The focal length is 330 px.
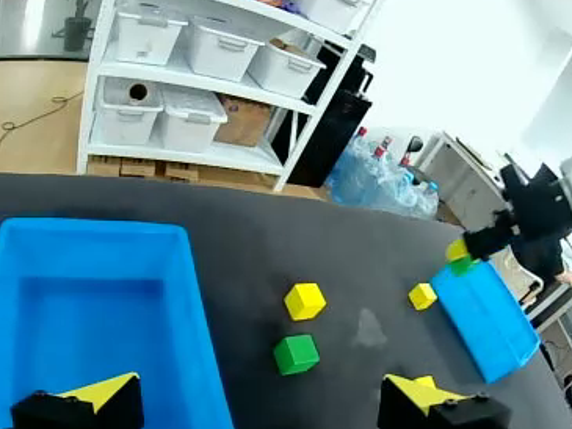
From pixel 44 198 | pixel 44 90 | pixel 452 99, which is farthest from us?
pixel 452 99

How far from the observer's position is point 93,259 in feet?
0.853

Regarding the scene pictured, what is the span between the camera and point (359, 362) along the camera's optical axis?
1.156ft

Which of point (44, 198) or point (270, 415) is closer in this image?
point (270, 415)

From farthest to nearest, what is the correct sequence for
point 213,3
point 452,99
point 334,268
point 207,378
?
point 452,99, point 213,3, point 334,268, point 207,378

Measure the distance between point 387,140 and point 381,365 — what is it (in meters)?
2.163

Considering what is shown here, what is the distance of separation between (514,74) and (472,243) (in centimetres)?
322.5

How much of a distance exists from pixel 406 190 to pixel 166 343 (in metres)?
1.832

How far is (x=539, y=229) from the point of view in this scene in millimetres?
309

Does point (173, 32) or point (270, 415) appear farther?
point (173, 32)

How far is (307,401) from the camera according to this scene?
0.936 feet

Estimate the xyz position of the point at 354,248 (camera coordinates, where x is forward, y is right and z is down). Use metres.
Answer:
(0.527, 0.112, 0.053)

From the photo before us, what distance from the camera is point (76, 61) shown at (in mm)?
2226

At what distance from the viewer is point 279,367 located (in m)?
0.299

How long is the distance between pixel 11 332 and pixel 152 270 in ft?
0.493

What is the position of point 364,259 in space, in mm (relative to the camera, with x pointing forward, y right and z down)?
(516, 126, 69)

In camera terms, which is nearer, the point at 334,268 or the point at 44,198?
the point at 44,198

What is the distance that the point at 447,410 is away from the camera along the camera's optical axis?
6.5cm

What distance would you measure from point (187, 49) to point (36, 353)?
59.98 inches

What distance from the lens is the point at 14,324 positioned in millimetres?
198

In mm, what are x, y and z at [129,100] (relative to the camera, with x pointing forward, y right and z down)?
(1291, -677, -527)

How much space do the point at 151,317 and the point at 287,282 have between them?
176 mm

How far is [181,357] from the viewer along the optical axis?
0.804 feet
